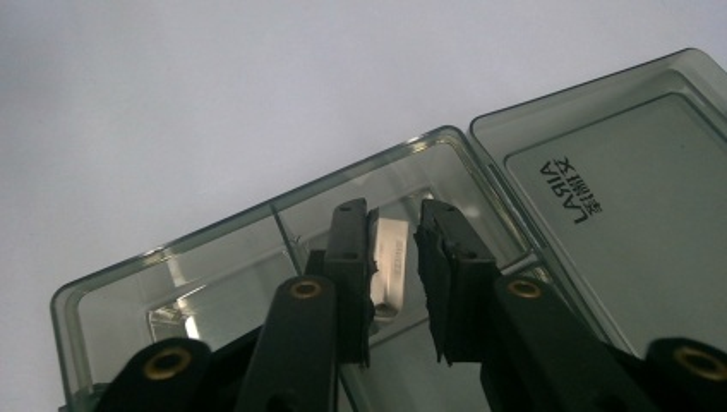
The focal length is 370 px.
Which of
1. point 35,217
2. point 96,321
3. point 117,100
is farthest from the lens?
point 117,100

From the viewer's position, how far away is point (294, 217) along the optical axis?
12.4cm

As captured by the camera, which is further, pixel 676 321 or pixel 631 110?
pixel 631 110

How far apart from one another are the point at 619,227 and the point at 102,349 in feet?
0.606

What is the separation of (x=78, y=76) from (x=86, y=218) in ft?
0.260

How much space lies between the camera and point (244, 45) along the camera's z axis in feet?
0.620

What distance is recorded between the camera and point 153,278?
4.63 inches

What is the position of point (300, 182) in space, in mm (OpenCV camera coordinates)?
(-26, -10, 160)

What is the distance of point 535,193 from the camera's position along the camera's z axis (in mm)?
140

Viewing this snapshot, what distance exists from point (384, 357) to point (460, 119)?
0.357ft

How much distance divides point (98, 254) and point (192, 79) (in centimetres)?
9.0

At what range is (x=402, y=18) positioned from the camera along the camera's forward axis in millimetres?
196

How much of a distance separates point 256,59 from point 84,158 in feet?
0.297

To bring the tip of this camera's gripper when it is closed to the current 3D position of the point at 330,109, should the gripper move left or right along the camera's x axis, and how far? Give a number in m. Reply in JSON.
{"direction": "left", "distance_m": 0.024}

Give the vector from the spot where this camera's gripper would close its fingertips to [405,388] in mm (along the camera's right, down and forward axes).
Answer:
(6, 57, 17)

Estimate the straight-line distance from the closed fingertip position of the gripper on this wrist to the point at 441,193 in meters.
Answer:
0.051

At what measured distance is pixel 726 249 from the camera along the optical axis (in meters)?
0.144

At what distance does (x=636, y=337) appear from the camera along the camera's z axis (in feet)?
0.431

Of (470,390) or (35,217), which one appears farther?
(35,217)

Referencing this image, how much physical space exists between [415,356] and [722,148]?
0.522 ft

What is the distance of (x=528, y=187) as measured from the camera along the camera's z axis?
0.140 metres

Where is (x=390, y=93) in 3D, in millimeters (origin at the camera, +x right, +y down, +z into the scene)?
(13, -53, 177)

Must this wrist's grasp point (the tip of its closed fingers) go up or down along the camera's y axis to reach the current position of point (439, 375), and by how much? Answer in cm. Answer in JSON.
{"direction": "down", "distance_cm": 5.3}

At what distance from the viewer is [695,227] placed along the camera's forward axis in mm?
147

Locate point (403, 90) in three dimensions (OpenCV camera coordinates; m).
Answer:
(0.020, -0.055, 0.178)

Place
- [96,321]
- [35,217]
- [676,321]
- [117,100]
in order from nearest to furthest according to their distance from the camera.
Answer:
[96,321] → [676,321] → [35,217] → [117,100]

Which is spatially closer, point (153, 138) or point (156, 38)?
point (153, 138)
